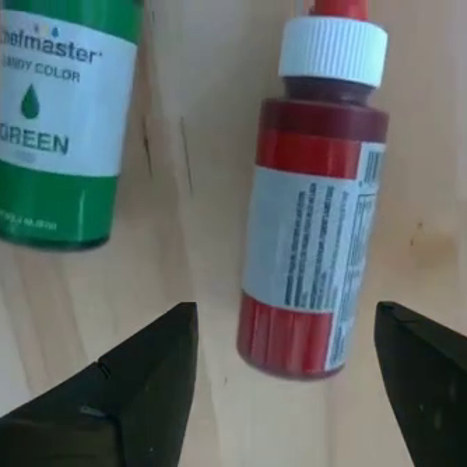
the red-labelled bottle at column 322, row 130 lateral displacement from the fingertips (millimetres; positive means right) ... 6
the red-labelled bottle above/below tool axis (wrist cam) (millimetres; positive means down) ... -44
